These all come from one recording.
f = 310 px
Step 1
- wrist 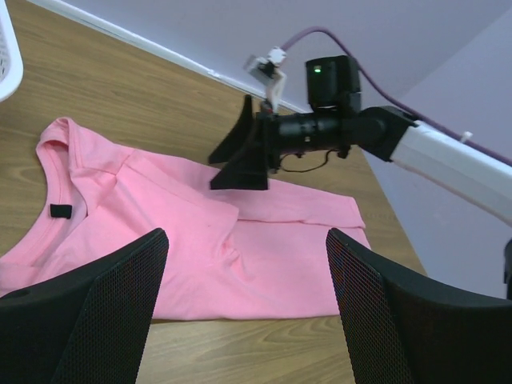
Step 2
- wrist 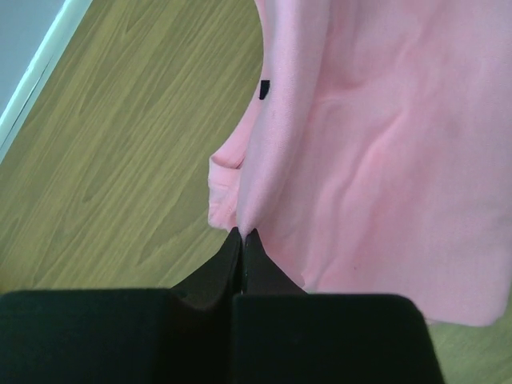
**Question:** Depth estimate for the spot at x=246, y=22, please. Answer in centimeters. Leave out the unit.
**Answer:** 25.5

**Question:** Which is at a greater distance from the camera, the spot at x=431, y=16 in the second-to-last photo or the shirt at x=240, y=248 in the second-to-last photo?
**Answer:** spot at x=431, y=16 in the second-to-last photo

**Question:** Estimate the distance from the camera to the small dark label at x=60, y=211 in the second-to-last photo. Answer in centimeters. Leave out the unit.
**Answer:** 31.9

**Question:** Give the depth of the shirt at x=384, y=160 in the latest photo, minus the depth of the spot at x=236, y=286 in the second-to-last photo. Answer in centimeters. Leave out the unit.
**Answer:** -22.0

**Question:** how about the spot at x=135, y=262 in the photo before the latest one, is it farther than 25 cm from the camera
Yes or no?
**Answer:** no

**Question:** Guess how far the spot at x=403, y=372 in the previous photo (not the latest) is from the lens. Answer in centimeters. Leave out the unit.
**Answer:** 7.4

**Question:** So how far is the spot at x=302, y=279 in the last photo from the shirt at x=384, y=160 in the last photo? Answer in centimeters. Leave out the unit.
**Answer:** 9.2

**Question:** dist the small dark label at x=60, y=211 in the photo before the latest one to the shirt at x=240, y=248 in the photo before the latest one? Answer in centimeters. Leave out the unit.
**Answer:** 23.0

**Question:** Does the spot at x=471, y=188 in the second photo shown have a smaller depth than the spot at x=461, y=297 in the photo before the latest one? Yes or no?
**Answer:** no

